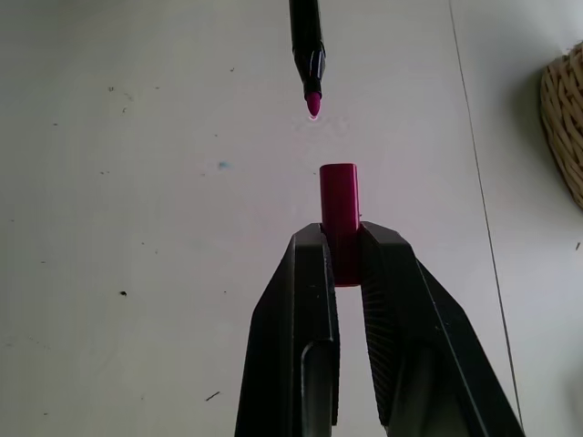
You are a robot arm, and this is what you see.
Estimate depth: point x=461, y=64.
roughly 31.8 centimetres
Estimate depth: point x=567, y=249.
roughly 31.9 centimetres
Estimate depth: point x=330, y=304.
roughly 6.5 centimetres
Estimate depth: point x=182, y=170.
roughly 16.5 centimetres
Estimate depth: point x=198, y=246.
roughly 16.0 centimetres
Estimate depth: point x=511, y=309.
roughly 25.8 centimetres
